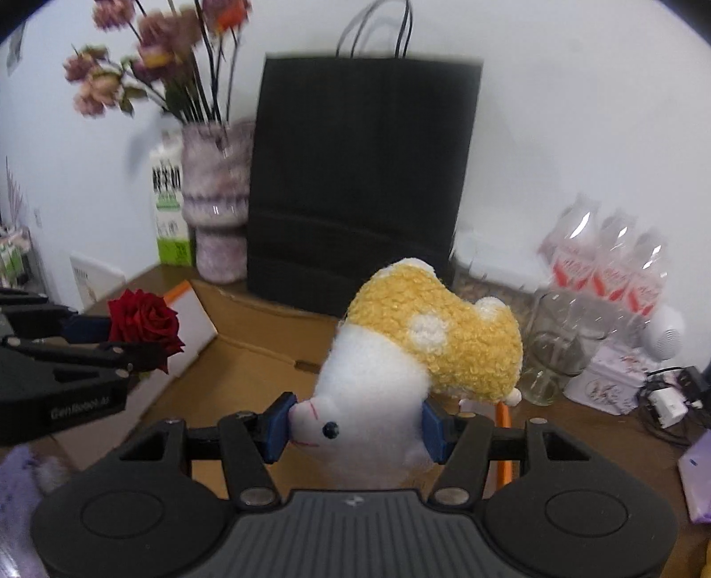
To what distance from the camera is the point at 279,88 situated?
0.305 metres

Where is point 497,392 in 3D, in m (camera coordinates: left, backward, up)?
(-0.070, -0.152, -0.035)

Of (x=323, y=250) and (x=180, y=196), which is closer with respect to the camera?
(x=323, y=250)

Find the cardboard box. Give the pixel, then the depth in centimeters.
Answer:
[249, 355], 35.0 centimeters

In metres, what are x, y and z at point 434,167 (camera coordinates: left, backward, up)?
(-0.076, -0.292, 0.150)

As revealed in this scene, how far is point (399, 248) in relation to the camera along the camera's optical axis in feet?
1.152

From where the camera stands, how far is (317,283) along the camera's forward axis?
40.9 cm

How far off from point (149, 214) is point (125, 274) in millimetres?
267

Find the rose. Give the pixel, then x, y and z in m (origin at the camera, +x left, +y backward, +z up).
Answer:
(145, 320), at (0.139, -0.186, 0.001)

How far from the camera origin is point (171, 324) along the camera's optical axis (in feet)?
0.675

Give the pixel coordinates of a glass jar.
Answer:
(551, 355)

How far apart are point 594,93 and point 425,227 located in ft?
1.003

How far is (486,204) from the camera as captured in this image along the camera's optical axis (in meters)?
0.395

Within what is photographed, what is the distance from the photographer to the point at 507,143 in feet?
1.127

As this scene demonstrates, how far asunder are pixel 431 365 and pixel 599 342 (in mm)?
329

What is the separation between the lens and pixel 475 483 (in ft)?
0.200

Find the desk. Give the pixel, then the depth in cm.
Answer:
(599, 431), 29.6 cm

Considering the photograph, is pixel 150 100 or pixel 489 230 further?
pixel 150 100

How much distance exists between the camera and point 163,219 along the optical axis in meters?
0.473

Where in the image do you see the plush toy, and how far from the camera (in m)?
(413, 364), 0.137 m

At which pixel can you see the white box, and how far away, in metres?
[191,320], 0.333 metres

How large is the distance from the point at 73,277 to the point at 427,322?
1397mm

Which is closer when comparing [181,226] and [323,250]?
[323,250]
